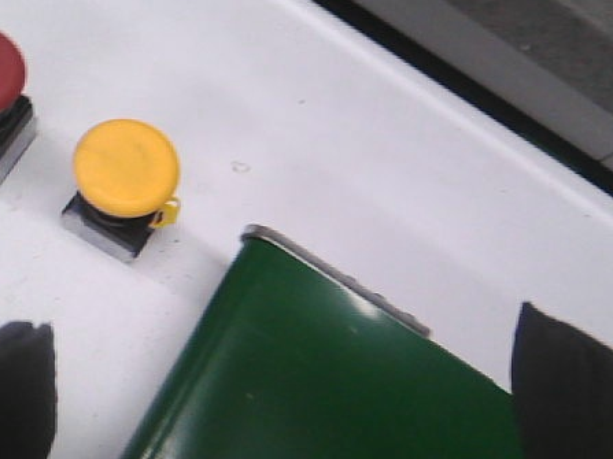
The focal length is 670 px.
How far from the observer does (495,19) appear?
340 mm

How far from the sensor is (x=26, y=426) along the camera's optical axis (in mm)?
101

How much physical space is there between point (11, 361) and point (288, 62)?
0.294 m

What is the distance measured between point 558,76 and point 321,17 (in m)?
0.132

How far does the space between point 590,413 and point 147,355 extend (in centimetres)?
22.9

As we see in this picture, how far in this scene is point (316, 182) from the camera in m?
0.348

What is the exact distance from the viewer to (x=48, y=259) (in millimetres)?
294

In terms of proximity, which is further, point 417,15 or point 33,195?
point 417,15

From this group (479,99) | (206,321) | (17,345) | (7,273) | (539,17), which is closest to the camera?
(17,345)

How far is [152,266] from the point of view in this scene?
0.307 metres

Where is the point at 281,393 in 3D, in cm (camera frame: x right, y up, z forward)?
(-0.9, -5.8, 24.2)

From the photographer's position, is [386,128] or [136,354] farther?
[386,128]

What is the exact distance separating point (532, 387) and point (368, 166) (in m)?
0.257

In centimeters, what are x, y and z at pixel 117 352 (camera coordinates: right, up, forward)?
(-8.1, -5.3, 29.1)

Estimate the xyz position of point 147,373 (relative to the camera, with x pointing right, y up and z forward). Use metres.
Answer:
(-0.069, -0.062, 0.292)

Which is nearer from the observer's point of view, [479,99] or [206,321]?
[206,321]

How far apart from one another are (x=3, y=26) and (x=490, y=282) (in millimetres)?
277

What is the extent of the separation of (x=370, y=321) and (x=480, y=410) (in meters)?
0.055

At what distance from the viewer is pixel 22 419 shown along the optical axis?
0.100 metres

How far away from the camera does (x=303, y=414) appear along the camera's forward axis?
0.798ft

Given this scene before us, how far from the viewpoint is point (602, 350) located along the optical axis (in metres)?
0.101

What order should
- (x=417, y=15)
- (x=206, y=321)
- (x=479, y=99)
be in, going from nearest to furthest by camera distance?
1. (x=206, y=321)
2. (x=417, y=15)
3. (x=479, y=99)

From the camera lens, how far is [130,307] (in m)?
0.298
